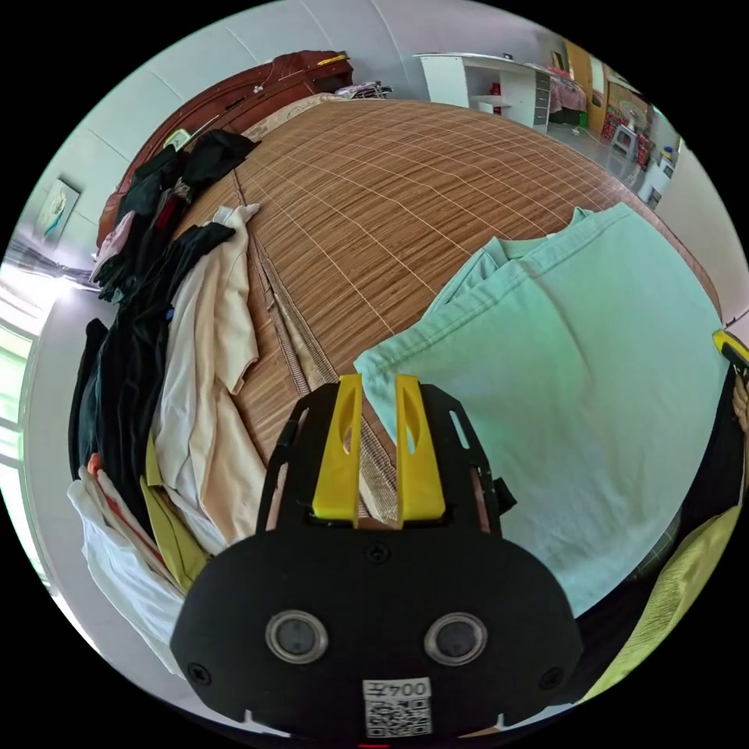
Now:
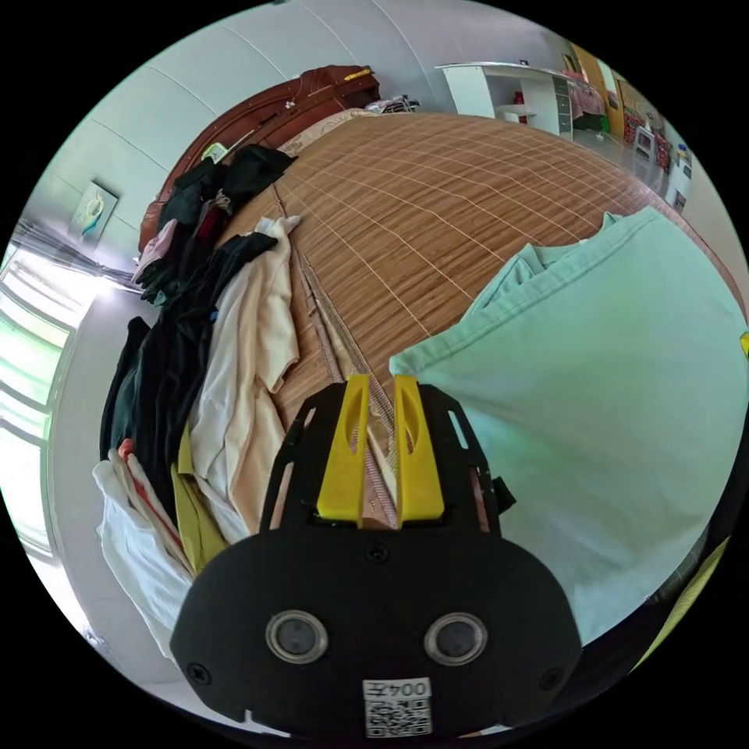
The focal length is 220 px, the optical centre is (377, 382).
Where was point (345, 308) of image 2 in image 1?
[304, 303]
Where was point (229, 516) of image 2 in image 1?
[204, 525]
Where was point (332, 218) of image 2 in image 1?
[292, 206]
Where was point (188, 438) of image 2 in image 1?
[153, 448]
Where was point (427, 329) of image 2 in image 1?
[389, 325]
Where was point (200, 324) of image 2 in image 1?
[157, 324]
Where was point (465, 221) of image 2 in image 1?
[430, 211]
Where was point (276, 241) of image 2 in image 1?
[234, 231]
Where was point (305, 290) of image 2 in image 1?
[263, 284]
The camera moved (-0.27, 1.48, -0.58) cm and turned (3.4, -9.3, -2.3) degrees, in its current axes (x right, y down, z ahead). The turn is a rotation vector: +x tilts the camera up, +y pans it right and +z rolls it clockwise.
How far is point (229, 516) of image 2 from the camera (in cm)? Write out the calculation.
In image 1: (204, 525)
Lens distortion: too large to triangulate
Estimated depth ~ 31.5 cm
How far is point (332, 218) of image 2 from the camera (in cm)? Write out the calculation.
In image 1: (292, 206)
Lens distortion: too large to triangulate
Estimated depth ~ 50.0 cm
